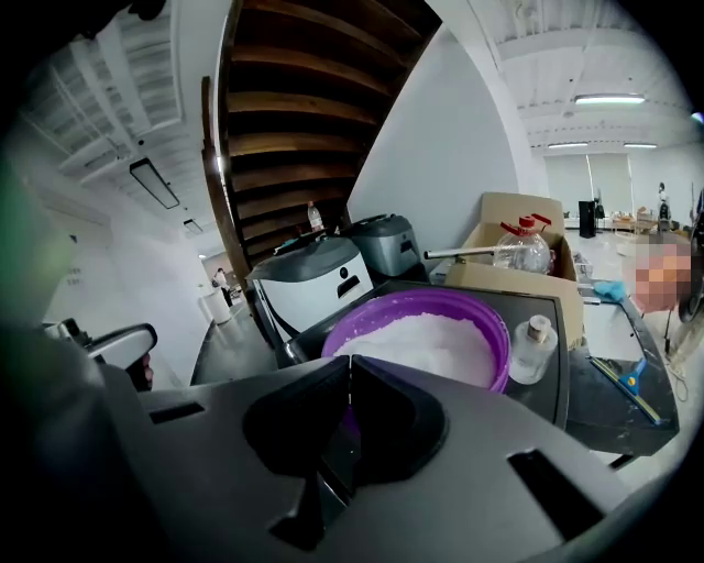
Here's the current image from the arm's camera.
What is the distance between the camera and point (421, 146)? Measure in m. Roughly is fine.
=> 1.05 meters or so.
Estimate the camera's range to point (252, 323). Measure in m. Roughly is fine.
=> 2.90 meters.
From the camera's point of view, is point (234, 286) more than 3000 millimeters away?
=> yes
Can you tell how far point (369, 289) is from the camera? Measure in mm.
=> Depth: 889 millimeters.
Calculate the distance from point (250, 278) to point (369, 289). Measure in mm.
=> That's roughly 647 millimeters.
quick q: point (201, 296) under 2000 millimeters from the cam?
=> no
